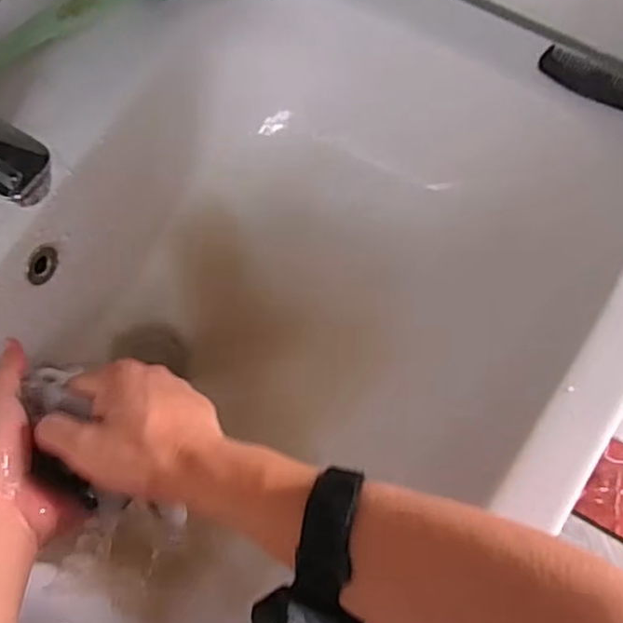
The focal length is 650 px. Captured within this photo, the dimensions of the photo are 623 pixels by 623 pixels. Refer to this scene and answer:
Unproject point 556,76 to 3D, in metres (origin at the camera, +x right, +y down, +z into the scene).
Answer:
(0.154, -0.145, 0.492)

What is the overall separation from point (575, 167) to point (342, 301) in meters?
0.176

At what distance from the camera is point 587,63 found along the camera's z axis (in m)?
0.488

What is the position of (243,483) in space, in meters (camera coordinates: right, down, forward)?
(-0.035, 0.088, 0.319)

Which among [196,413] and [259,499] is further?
[196,413]

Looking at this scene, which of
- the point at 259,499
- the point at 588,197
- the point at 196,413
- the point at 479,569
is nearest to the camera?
the point at 479,569

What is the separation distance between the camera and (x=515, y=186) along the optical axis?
0.489 metres

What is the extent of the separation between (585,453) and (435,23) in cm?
30.3

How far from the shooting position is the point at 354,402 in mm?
516

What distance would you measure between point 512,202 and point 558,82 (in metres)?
0.076

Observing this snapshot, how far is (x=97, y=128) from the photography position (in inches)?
18.53

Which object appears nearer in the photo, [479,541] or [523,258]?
[479,541]

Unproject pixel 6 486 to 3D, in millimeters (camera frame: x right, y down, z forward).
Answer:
(-172, 98, 335)

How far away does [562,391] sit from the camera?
39.8 centimetres

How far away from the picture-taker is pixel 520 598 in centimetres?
25.8

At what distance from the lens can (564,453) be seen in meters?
0.384

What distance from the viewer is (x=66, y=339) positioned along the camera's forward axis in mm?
517

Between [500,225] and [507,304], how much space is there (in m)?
0.054

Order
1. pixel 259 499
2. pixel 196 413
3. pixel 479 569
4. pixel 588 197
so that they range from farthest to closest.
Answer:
pixel 588 197 → pixel 196 413 → pixel 259 499 → pixel 479 569

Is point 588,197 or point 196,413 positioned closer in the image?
point 196,413

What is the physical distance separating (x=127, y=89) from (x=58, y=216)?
0.100m

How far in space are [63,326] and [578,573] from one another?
1.325 ft

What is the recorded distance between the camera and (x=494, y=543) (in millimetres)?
269
